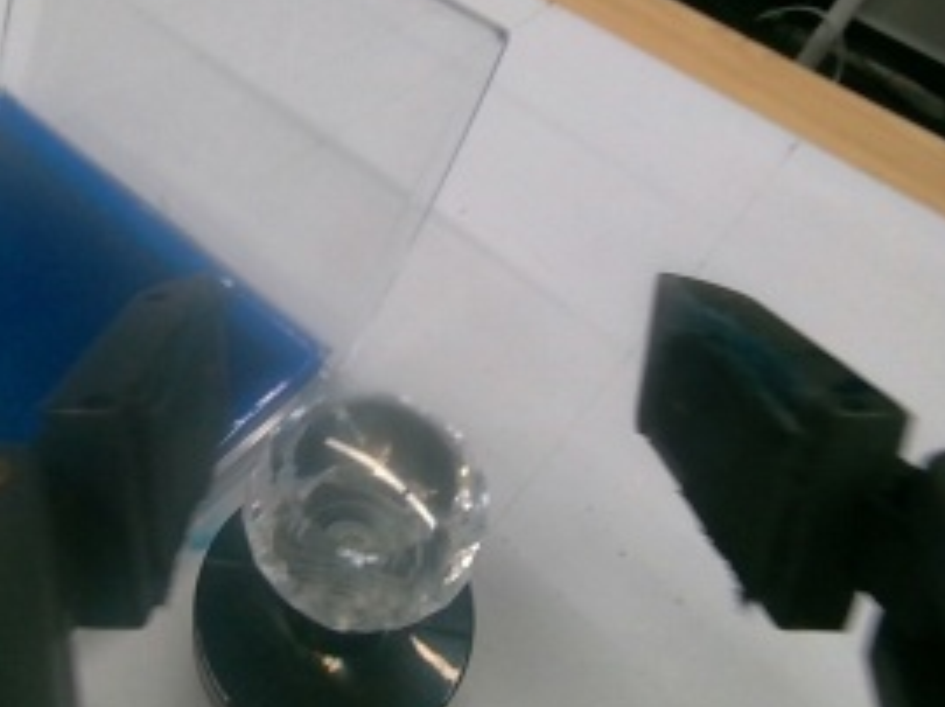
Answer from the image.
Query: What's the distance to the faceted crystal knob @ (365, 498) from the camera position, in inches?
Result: Maybe 4.0 in.
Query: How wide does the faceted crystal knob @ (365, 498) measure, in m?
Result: Somewhere near 0.032 m.
